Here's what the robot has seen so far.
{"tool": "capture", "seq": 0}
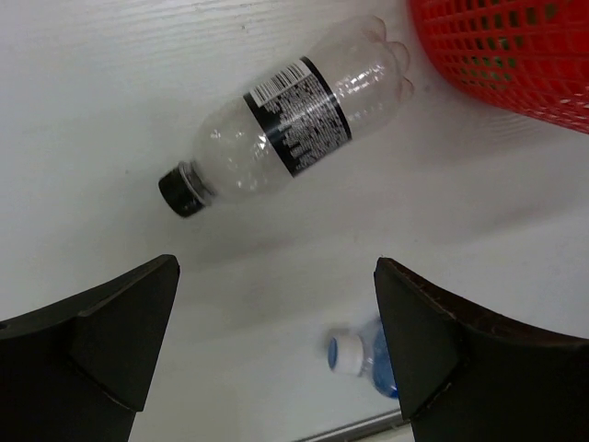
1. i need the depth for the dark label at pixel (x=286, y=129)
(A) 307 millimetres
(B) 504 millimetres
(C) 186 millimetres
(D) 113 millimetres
C
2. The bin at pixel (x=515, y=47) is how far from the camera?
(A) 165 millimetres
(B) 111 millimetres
A
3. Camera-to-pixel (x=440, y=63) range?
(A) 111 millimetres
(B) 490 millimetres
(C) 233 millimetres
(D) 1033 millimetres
C
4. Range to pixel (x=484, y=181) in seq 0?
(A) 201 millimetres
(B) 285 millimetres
B
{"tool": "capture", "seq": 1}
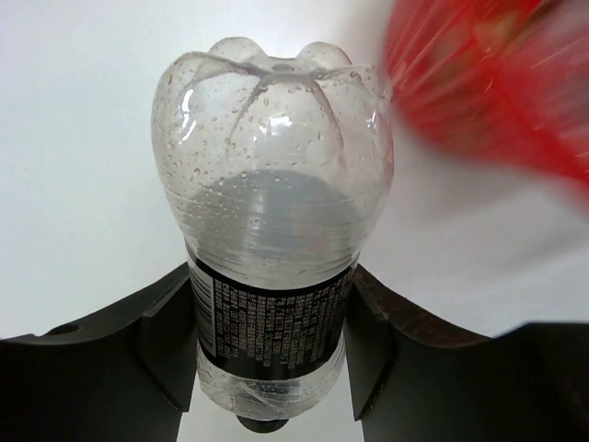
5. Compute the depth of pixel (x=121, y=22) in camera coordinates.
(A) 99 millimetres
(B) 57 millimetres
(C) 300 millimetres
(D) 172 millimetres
C
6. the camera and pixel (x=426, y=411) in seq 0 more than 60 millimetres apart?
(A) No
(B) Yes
B
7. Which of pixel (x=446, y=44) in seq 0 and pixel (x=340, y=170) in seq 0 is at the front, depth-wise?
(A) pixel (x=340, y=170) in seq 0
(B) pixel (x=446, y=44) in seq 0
B
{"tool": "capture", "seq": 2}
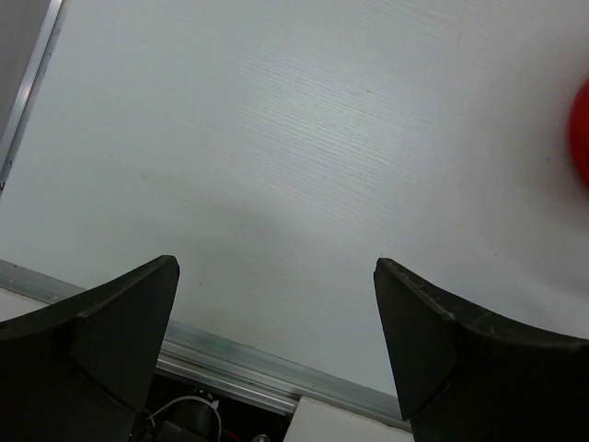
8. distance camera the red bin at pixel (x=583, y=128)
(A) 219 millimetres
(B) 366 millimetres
B
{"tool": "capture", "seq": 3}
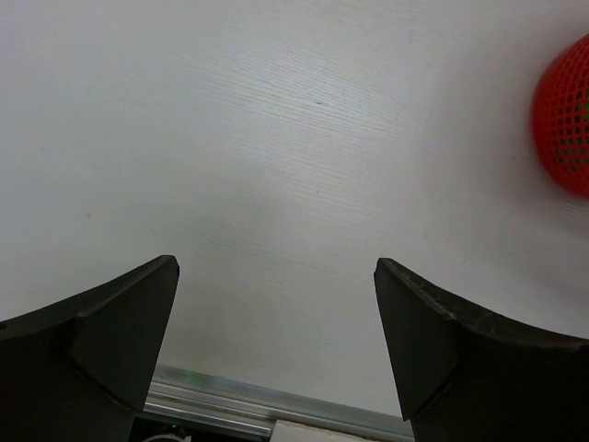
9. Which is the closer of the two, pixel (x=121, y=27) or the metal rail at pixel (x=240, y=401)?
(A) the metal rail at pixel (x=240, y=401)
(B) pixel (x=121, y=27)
B
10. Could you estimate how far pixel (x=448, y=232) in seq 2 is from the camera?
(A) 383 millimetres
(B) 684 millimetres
A
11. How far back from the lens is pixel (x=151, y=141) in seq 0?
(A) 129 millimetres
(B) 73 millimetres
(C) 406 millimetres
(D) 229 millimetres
D
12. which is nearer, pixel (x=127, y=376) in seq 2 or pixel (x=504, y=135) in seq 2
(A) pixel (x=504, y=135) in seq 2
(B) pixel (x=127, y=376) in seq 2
B
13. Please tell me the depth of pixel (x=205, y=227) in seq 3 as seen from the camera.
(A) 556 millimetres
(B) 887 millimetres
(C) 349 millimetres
C
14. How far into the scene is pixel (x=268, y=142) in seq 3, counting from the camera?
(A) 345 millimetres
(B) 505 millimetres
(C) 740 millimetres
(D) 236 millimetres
A
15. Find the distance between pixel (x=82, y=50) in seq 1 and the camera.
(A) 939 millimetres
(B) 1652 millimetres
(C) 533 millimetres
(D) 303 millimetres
D
